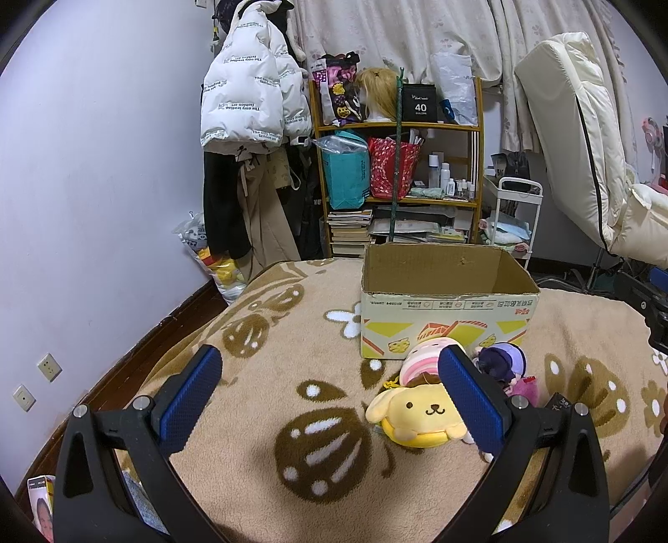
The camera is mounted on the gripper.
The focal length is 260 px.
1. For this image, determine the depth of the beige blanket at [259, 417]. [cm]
approximately 27.2 cm
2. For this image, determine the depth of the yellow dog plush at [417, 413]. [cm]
approximately 20.0 cm
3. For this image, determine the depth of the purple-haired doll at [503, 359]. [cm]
approximately 23.1 cm
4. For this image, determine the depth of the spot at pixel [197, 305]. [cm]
approximately 119.3 cm
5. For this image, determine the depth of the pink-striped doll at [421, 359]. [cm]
approximately 26.2 cm
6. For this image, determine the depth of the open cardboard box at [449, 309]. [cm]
approximately 27.9 cm
